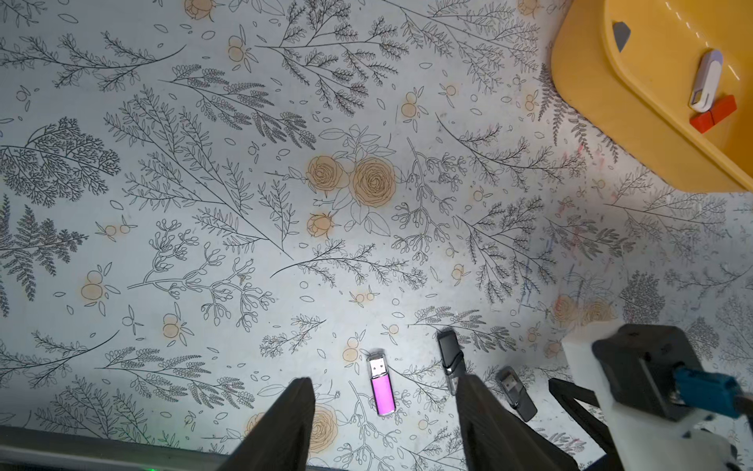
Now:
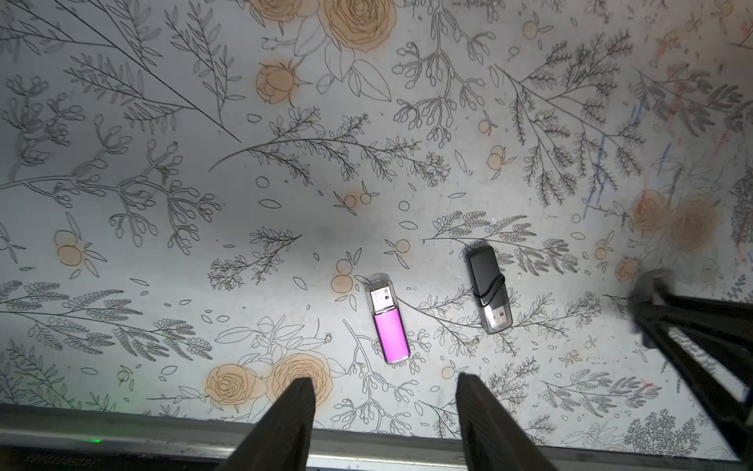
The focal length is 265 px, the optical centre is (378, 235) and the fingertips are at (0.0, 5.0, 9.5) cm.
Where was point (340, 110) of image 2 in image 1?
[358, 241]
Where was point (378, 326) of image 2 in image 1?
[374, 387]
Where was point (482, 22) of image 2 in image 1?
[448, 191]
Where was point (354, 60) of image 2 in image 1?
[368, 212]
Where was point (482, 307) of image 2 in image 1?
[448, 375]
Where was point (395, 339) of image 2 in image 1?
[385, 397]
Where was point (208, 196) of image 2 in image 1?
[267, 293]
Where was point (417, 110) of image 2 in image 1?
[407, 241]
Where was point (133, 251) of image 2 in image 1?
[212, 329]
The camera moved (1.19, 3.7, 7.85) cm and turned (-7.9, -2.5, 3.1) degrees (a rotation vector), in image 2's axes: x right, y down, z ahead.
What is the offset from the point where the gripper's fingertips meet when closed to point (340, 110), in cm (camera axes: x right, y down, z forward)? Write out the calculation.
In image 1: (358, 241)
Lens distortion: small, but non-square pixels can throw off triangulation
Estimated depth ≈ 13.9 cm
Right of the camera ≈ -2.0 cm
Down from the camera ≈ -6.2 cm
Offset = (right, down, depth) − fingertips = (-2.0, -6.2, 13.9) − (0.0, 5.0, 9.5) = (-2.0, -11.2, 4.4) cm
Between the fingers? no
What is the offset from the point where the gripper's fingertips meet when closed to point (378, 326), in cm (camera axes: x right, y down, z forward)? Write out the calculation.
In image 1: (374, 387)
Lens distortion: small, but non-square pixels can throw off triangulation
Estimated depth ≈ 15.7 cm
Right of the camera ≈ 0.0 cm
Down from the camera ≈ 5.1 cm
Offset = (right, down, depth) − fingertips = (0.0, 5.1, 15.7) − (0.0, 5.0, 9.5) = (0.0, 0.1, 6.2) cm
Between the fingers? no
